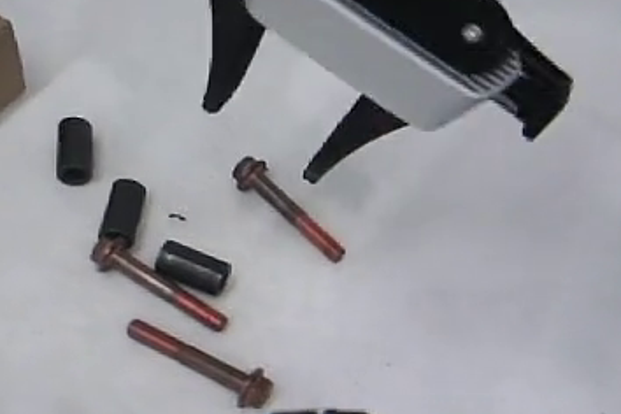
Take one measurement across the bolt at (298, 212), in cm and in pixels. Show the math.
True size ≈ 7.0 cm
Edges: (238, 165), (343, 247)
Size in pixels = √((343 - 238)² + (247 - 165)²) = 133 px
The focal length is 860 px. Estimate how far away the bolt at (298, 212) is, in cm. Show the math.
Depth = focal length × true size / size in pixels = 860 × 7.0 / 133 = 45.3 cm
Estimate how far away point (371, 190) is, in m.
0.47
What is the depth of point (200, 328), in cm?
40.9
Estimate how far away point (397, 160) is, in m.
0.48
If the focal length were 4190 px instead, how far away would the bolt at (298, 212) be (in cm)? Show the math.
Depth = focal length × true size / size in pixels = 4190 × 7.0 / 133 = 220.5 cm
